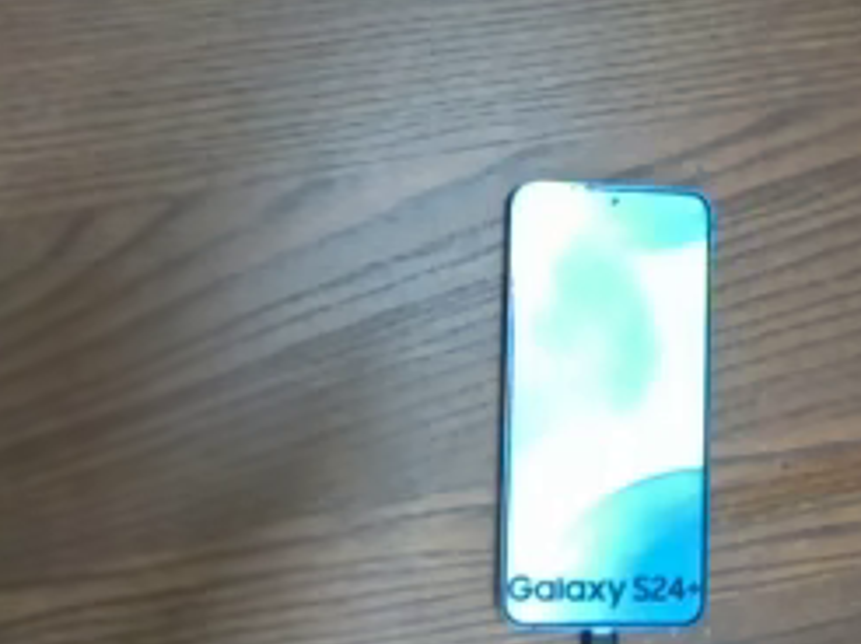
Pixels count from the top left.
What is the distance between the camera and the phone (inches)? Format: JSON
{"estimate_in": 16.2}
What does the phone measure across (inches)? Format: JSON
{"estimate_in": 3.0}
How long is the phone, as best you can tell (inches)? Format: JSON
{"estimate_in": 6.2}
